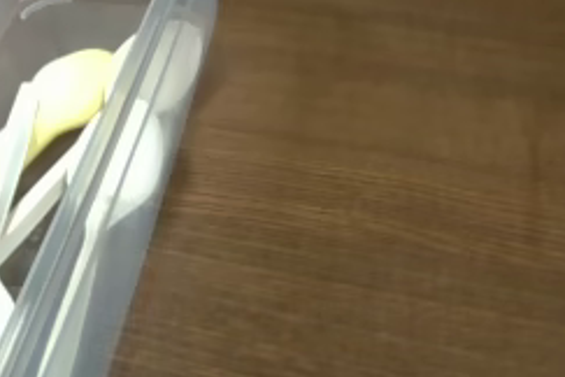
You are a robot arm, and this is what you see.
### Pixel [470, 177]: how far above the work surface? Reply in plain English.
It's 0.000 m up.

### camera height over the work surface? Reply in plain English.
The camera is at 0.235 m.

